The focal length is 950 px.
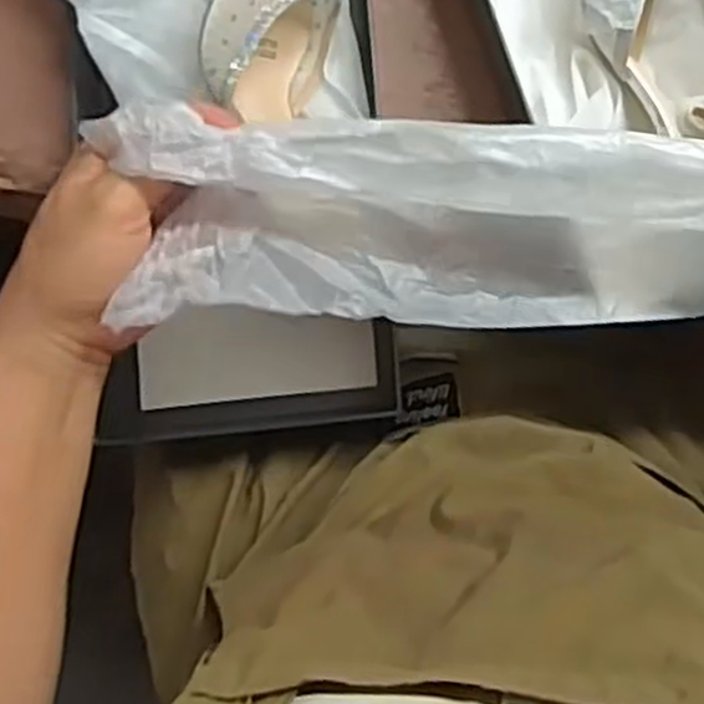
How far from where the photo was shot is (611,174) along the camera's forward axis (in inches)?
14.46

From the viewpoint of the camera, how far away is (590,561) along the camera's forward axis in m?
0.40

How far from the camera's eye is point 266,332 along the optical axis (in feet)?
1.89

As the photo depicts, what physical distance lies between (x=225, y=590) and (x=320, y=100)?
0.876 ft

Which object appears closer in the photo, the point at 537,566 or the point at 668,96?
the point at 537,566

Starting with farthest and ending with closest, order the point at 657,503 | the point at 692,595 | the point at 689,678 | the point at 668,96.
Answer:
the point at 668,96 > the point at 657,503 > the point at 692,595 > the point at 689,678

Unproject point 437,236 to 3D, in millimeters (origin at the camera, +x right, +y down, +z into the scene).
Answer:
(39, -52, 427)

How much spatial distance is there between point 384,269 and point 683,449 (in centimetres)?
23.5

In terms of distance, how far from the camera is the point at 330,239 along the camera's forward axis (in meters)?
0.43

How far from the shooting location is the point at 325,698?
0.32 meters

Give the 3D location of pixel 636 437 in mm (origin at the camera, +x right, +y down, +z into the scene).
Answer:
(167, 50, 551)

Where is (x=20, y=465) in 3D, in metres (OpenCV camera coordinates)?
(-0.132, 0.044, 0.432)

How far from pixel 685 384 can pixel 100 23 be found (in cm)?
38.3

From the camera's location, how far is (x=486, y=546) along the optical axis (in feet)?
1.42

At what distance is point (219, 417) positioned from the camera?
1.932ft

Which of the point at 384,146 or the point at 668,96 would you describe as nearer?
the point at 384,146

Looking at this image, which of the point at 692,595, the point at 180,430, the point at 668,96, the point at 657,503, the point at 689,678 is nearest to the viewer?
the point at 689,678

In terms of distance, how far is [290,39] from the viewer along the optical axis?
54.5 cm

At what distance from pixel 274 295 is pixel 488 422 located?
0.16 meters

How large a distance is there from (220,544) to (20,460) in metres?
0.15

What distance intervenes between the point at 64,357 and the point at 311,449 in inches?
6.75

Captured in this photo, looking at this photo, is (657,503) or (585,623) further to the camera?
(657,503)

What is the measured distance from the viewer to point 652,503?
1.472 feet
